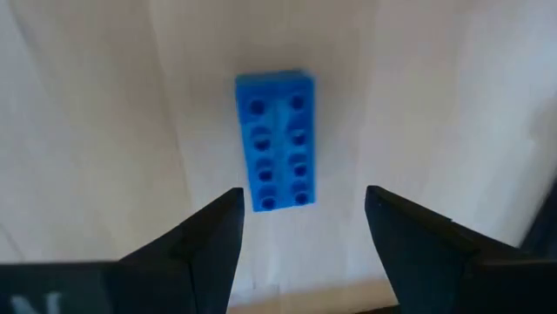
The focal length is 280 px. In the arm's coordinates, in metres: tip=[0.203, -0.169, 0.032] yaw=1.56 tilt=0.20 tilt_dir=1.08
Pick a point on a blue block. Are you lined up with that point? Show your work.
Blue block: at (276, 141)
Going straight down, the gripper lands at: (287, 163)
Error right in the picture ≈ -0.006 m
Error up in the picture ≈ 0.012 m
Picture right, in the arm's axes = (cos(yaw), sin(yaw)) = (cos(1.56), sin(1.56)) = (0.011, 1.000)
Picture up, in the arm's axes = (-sin(yaw), cos(yaw)) = (-1.000, 0.011)
Move = error right × picture right + error up × picture up = -0.006 × (0.011, 1.000) + 0.012 × (-1.000, 0.011) = (-0.012, -0.006) m
Target = tip + move = (0.203, -0.169) + (-0.012, -0.006) = (0.191, -0.175) m
Distance to move = √((-0.012)² + (-0.006)²) = 0.013 m
Lined up (within 0.02 m)? 0.013 < 0.02, so yes
